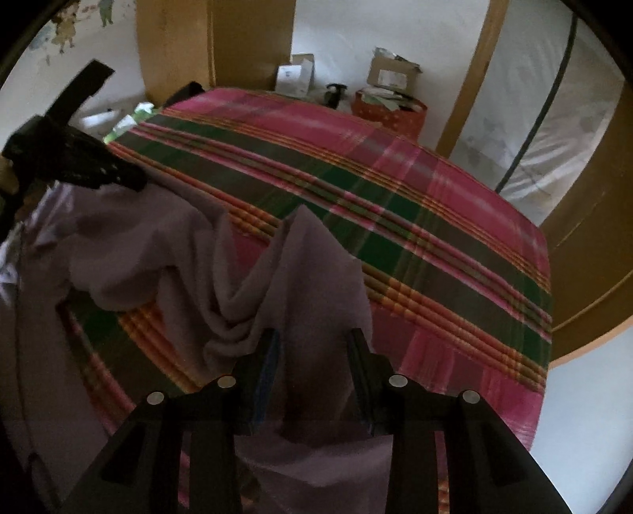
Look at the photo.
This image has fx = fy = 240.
Is the separation between point (343,415) and the camera under 0.2 m?
[A] Yes [B] No
A
how far away is point (485,310) from the camera in this shot
[A] 0.373 m [B] 0.730 m [C] 0.190 m [D] 1.432 m
C
Work out how far point (485,310) is from the purple cloth @ (166,253).
[A] 0.278 m [B] 0.543 m
A
Given 0.072 m, is the purple cloth @ (166,253) nearer the camera than that?
[A] No [B] Yes
A
Looking at this photo, is point (134,241) or point (467,129) farther from where the picture was taken?
[A] point (467,129) [B] point (134,241)
A
So how far is point (343,415) from point (135,320)?
[A] 0.078 m [B] 0.360 m [C] 0.168 m
C
Give the depth of point (135,320) relative to the camera.
[A] 0.043 m [B] 0.100 m [C] 0.065 m [D] 0.153 m
D
